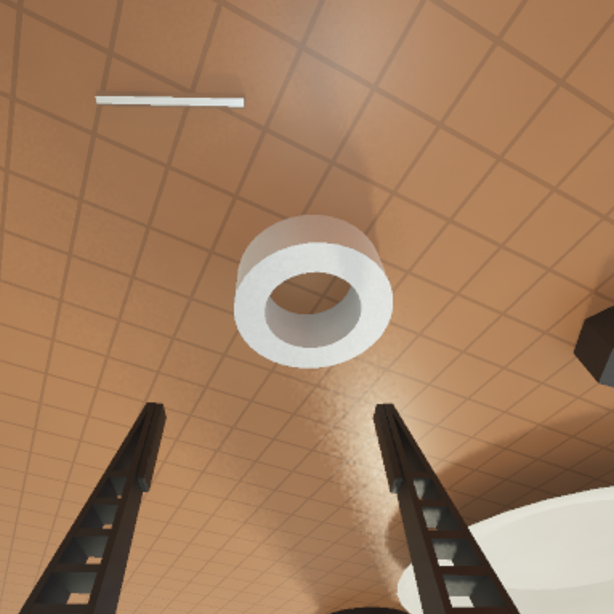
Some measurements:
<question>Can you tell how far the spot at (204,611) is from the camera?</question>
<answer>The image puts the spot at (204,611) at a depth of 36.4 cm.</answer>
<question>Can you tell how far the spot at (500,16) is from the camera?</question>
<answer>The image puts the spot at (500,16) at a depth of 10.8 cm.</answer>
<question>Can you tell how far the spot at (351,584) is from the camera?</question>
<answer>The image puts the spot at (351,584) at a depth of 33.4 cm.</answer>
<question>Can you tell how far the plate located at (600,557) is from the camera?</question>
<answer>The image puts the plate located at (600,557) at a depth of 30.6 cm.</answer>
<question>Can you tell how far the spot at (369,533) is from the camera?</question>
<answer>The image puts the spot at (369,533) at a depth of 28.0 cm.</answer>
